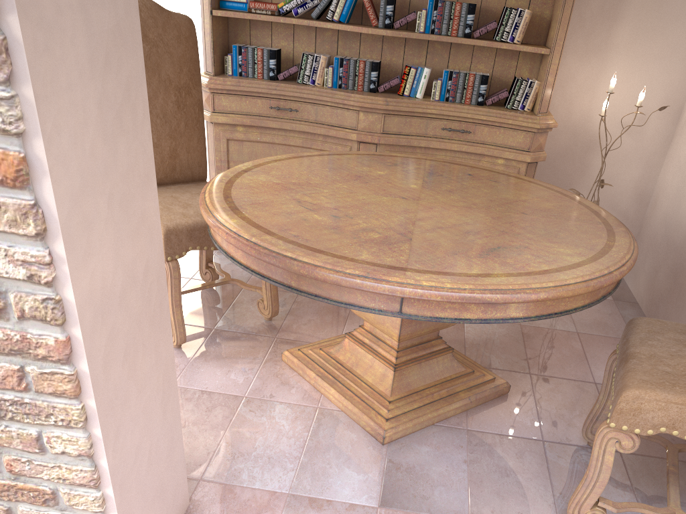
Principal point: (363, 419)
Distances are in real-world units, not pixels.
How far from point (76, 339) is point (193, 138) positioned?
1.94 m

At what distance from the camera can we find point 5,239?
1008 mm

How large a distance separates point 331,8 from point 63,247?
2712 millimetres

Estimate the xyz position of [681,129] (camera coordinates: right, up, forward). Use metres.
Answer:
(1.70, 1.55, 3.25)

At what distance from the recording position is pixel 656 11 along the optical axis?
3.05m

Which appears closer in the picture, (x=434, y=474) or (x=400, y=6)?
(x=434, y=474)

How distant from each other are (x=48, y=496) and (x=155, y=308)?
1.59ft

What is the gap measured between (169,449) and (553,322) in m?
2.24

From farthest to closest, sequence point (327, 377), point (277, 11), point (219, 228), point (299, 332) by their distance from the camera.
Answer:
point (277, 11), point (299, 332), point (327, 377), point (219, 228)

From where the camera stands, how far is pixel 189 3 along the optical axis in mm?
5788

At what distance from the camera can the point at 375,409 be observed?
2.26 m

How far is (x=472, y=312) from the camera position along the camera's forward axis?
1.63 m

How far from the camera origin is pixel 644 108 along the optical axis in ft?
10.8

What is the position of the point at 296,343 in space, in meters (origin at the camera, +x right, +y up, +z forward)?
(-0.30, 0.35, 2.75)

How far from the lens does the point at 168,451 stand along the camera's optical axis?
163cm

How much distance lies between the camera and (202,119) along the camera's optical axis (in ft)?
8.85

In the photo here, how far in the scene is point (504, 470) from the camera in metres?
2.15

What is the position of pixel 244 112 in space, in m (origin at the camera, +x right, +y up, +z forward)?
(-0.65, 1.66, 3.29)

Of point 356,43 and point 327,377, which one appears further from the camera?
point 356,43

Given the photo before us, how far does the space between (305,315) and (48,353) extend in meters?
1.93

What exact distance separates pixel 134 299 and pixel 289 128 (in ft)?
7.92

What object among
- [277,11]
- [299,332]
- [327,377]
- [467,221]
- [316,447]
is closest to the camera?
[467,221]

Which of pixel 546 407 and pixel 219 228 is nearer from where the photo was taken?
pixel 219 228
